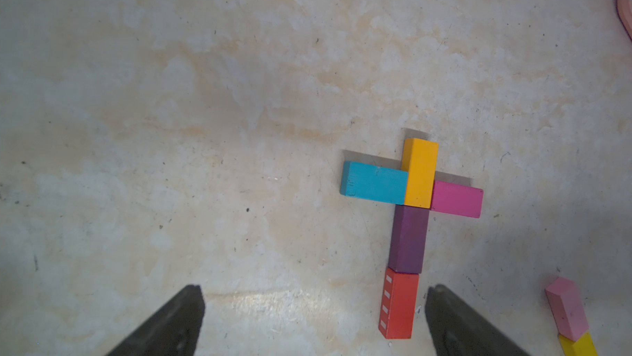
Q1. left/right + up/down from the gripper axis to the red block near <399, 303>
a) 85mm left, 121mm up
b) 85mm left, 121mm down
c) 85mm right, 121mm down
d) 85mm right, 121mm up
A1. c

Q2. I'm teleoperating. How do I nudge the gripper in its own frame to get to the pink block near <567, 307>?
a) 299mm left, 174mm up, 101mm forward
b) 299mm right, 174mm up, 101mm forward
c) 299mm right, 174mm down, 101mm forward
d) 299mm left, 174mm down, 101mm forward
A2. c

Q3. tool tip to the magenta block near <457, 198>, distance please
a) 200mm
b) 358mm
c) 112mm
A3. a

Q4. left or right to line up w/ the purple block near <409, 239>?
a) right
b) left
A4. a

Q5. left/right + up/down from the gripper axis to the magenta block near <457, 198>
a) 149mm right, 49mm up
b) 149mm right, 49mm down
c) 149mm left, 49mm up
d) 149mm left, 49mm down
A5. b

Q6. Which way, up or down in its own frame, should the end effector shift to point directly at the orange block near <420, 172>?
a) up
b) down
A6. b

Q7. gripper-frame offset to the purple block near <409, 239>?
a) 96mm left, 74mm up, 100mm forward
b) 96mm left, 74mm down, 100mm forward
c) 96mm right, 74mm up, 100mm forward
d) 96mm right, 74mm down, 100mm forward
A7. d

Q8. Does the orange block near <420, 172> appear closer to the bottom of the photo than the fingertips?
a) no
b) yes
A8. a

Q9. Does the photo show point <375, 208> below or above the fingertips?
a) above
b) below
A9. a

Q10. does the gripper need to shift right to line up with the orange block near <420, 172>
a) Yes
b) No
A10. a

